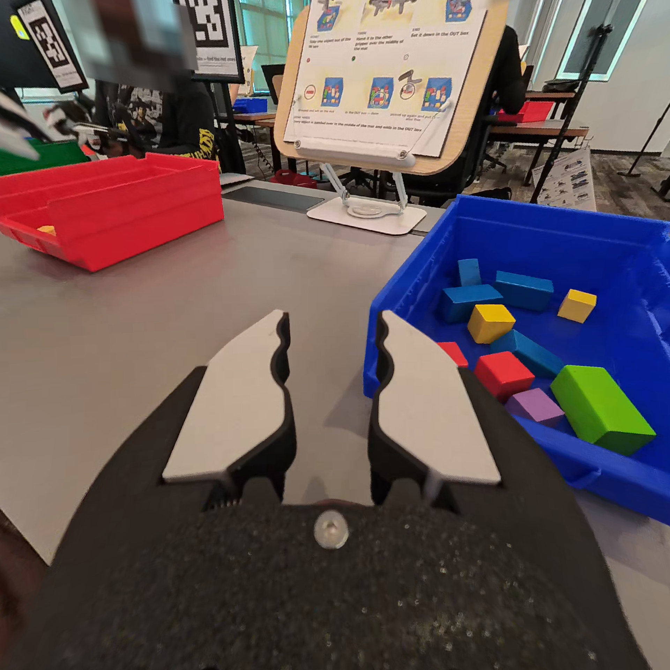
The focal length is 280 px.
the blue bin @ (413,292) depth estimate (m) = 0.25
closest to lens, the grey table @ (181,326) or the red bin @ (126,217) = grey table
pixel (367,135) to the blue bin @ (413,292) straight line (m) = 0.34
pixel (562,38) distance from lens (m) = 4.09
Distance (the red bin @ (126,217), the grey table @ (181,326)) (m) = 0.23
